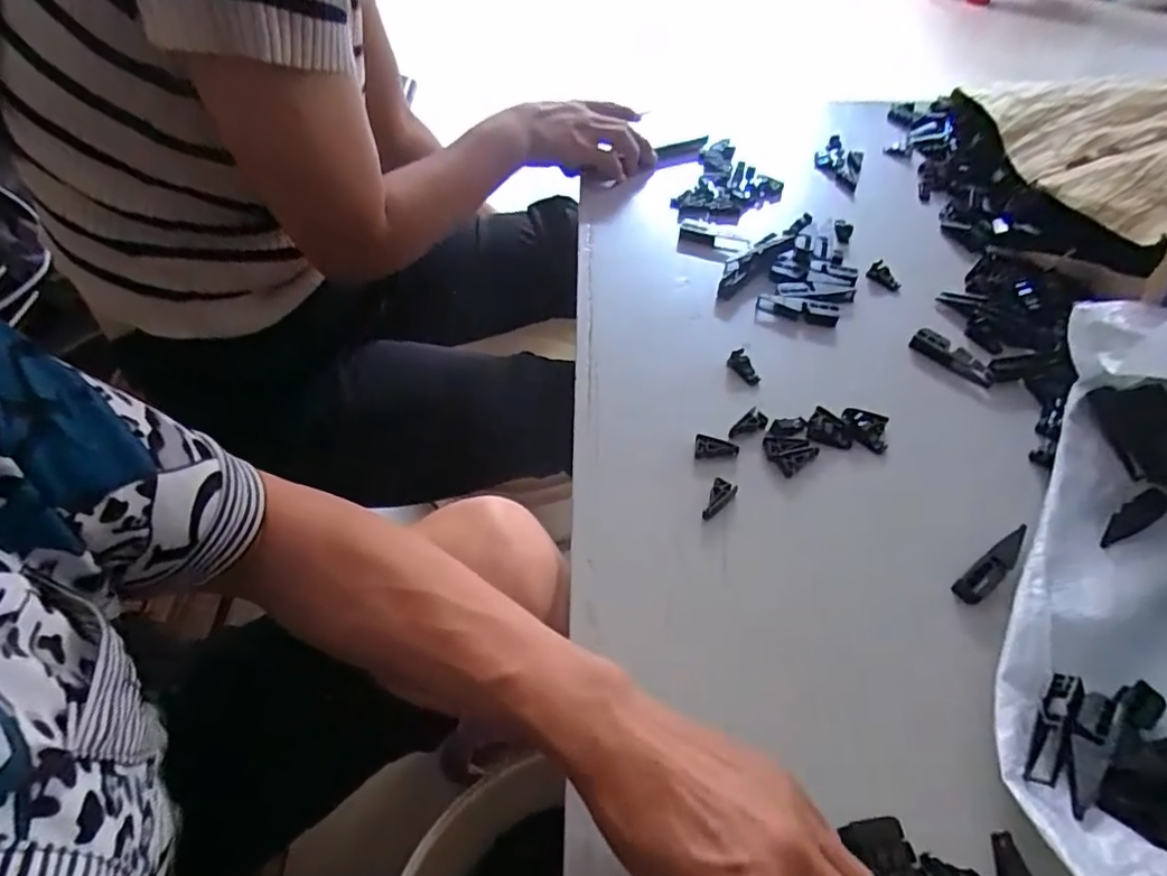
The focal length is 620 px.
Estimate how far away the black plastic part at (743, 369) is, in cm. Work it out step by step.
Edge pixels: (732, 351), (754, 386)
Real size ≈ 3.1 cm
Apparent size = √((754 − 732)² + (386 − 351)²) = 41 px
Distance from the camera = focal length × real size ÷ apparent size = 620 × 3.1 ÷ 41 = 46.9 cm
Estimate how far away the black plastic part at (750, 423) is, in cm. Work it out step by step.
Edge pixels: (731, 439), (761, 412)
Real size ≈ 2.8 cm
Apparent size = √((761 − 731)² + (439 − 412)²) = 40 px
Distance from the camera = focal length × real size ÷ apparent size = 620 × 2.8 ÷ 40 = 43.4 cm
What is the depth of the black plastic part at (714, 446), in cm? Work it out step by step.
Edge pixels: (694, 446), (739, 448)
Real size ≈ 3.0 cm
Apparent size = √((739 − 694)² + (448 − 446)²) = 45 px
Distance from the camera = focal length × real size ÷ apparent size = 620 × 3.0 ÷ 45 = 41.3 cm
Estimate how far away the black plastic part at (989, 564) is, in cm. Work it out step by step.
Edge pixels: (957, 597), (1027, 528)
Real size ≈ 5.8 cm
Apparent size = √((1027 − 957)² + (597 − 528)²) = 98 px
Distance from the camera = focal length × real size ÷ apparent size = 620 × 5.8 ÷ 98 = 36.7 cm
